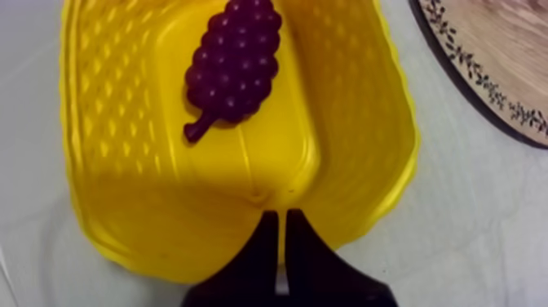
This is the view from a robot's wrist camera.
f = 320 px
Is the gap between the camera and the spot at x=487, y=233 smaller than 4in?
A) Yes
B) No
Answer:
B
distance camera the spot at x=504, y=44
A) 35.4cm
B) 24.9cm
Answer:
B
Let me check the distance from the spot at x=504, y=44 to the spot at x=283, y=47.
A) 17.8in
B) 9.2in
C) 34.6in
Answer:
B
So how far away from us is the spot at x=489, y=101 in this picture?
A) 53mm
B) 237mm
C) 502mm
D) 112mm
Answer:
B
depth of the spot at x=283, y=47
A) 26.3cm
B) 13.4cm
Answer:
A
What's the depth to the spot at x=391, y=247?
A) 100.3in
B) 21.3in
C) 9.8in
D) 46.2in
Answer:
C
